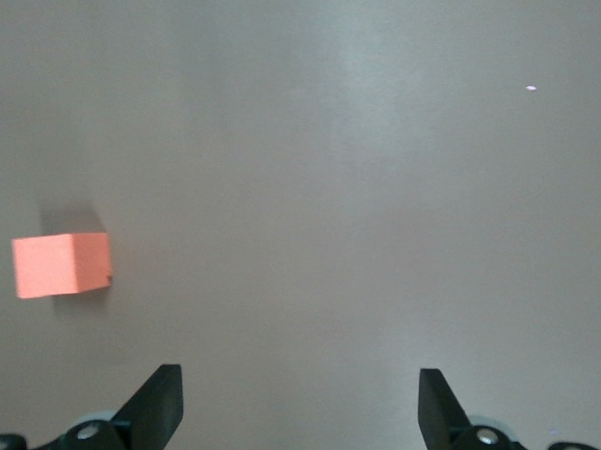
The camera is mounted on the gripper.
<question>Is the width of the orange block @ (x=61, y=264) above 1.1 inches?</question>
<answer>yes</answer>
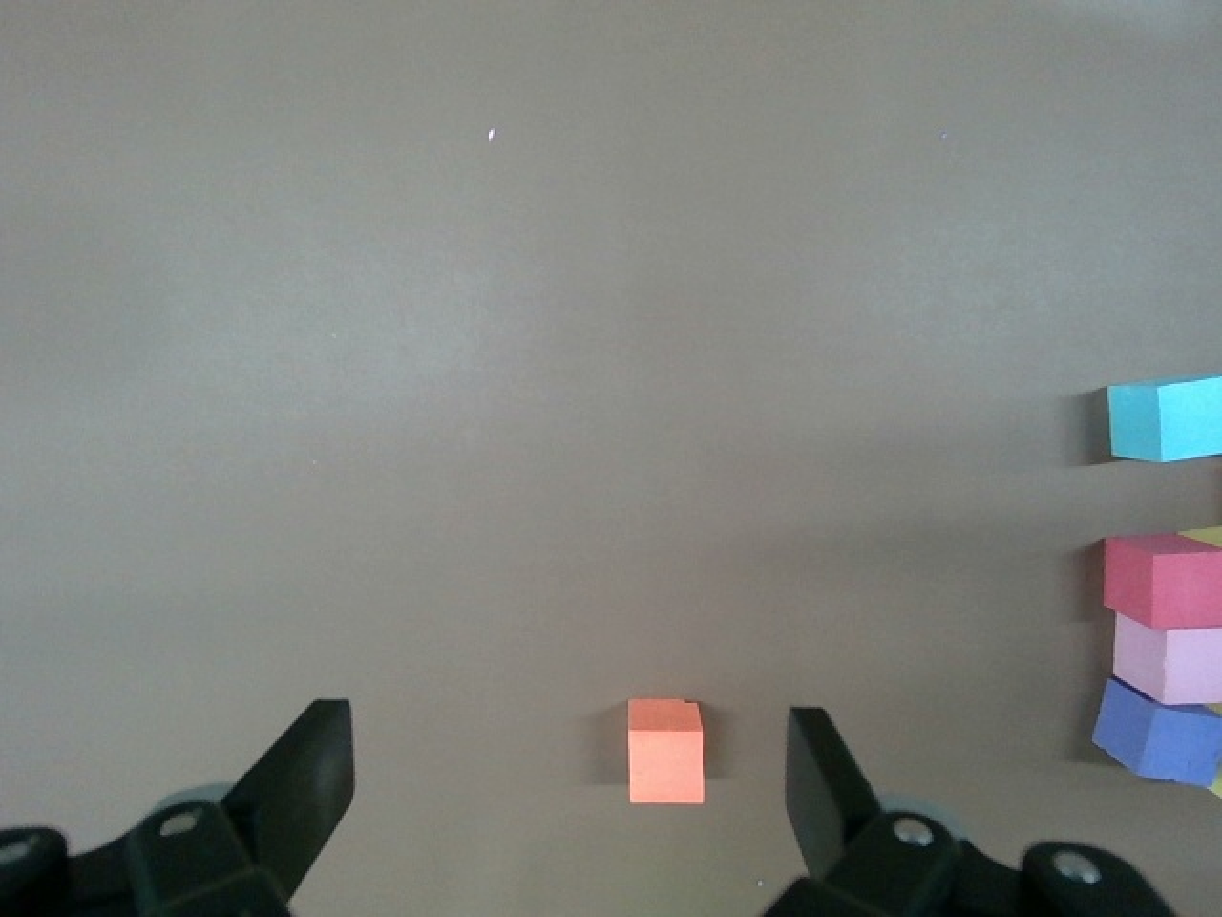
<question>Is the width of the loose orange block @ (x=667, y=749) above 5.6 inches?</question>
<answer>no</answer>
